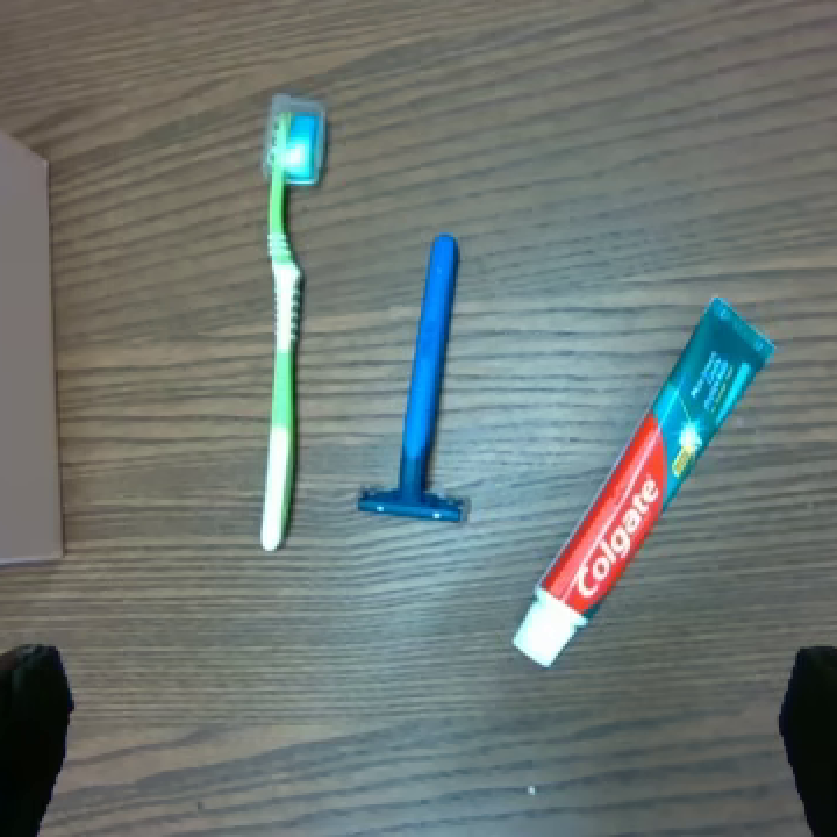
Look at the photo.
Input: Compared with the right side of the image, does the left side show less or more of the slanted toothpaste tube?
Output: less
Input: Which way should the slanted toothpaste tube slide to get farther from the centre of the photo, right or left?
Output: right
